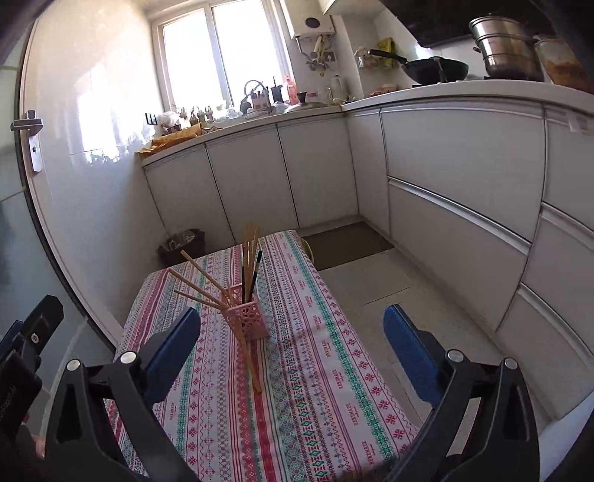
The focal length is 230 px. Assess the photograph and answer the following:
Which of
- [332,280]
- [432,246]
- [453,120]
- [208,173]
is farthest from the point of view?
[208,173]

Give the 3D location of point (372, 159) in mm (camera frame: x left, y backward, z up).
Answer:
(-392, -1029, 427)

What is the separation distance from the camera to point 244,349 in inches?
16.30

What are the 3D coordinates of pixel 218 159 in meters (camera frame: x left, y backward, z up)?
(0.404, -1.129, 0.462)

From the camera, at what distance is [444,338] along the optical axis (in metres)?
0.610

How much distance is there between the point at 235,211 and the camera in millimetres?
1277

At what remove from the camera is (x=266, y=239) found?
32.38 inches

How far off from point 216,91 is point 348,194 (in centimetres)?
134.4

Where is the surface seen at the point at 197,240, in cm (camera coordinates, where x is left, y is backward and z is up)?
(48.8, -110.2, 2.6)

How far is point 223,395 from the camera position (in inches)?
12.90

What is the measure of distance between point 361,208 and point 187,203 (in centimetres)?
104.2

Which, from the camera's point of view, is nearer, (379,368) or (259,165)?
(379,368)

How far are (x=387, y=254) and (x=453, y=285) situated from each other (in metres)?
0.459

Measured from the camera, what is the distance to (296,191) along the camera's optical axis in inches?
50.88

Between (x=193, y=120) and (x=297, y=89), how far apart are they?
0.832 m

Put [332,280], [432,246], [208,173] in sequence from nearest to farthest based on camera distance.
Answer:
[432,246] < [332,280] < [208,173]

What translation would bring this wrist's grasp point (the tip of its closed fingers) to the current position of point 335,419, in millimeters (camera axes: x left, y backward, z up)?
(-61, -130, -217)

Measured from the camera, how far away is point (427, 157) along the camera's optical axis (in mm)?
638

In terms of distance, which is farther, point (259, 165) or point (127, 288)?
point (259, 165)

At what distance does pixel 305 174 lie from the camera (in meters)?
1.256

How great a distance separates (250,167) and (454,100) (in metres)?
1.024

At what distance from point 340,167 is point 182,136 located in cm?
92.6

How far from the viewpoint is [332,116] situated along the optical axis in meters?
1.129

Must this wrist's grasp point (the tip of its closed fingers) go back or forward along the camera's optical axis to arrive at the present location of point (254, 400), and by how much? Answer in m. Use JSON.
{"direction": "forward", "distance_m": 0.184}

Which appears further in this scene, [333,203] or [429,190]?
[333,203]

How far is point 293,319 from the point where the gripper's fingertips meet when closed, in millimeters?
362

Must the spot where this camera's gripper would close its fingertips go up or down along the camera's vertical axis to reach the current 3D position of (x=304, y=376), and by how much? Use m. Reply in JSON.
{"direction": "down", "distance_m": 0.184}
